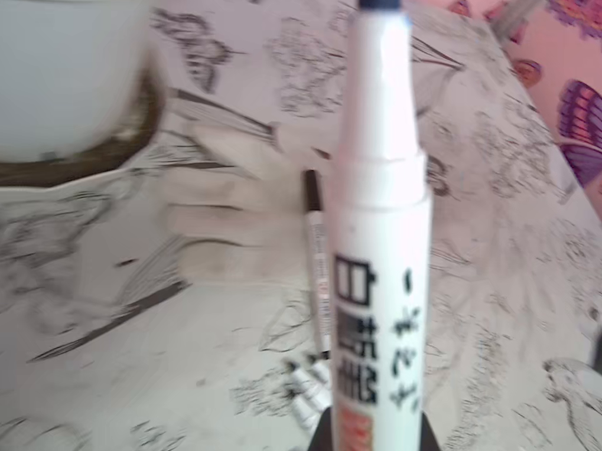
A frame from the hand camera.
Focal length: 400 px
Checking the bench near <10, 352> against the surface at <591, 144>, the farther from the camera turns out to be the surface at <591, 144>.
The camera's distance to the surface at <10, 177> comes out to 25.6cm.
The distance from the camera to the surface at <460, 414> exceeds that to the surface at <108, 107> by 5.4cm.
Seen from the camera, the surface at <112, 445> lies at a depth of 23.0cm.
